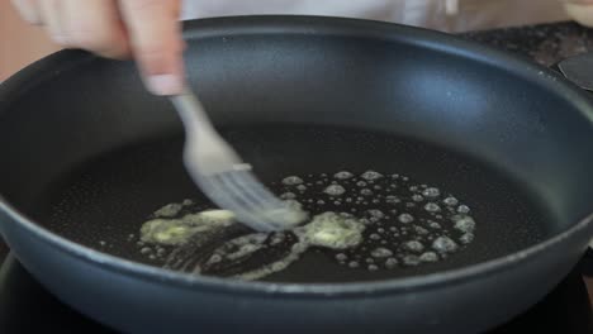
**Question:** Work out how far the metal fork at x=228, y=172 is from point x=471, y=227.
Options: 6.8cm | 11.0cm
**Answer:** 11.0cm

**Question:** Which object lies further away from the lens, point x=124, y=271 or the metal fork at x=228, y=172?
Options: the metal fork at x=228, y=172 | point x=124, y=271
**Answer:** the metal fork at x=228, y=172

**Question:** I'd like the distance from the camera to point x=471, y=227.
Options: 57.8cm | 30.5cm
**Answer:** 57.8cm

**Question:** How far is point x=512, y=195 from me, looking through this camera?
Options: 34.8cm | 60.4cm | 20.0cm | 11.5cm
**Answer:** 60.4cm

